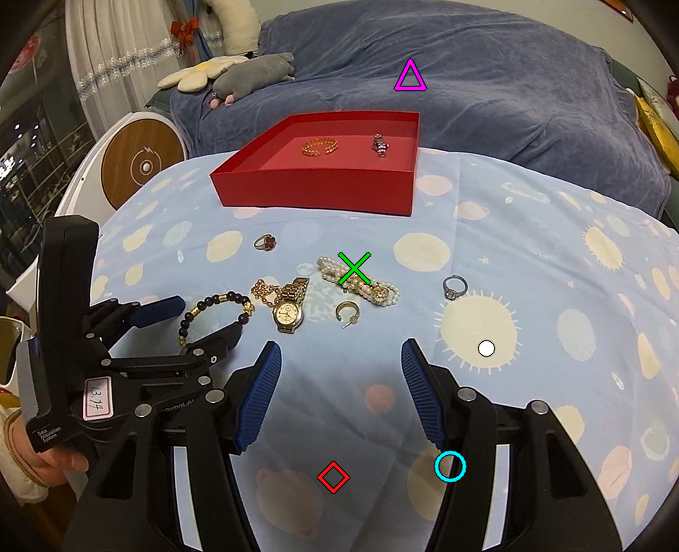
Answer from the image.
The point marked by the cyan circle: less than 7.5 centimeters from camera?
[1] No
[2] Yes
[1] No
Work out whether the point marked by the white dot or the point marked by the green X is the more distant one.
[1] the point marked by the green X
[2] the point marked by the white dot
[1] the point marked by the green X
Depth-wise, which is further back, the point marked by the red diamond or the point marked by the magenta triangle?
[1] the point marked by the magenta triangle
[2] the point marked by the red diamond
[1] the point marked by the magenta triangle
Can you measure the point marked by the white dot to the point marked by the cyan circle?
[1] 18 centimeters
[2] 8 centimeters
[2] 8 centimeters
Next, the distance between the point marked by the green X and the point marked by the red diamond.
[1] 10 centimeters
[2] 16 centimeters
[2] 16 centimeters
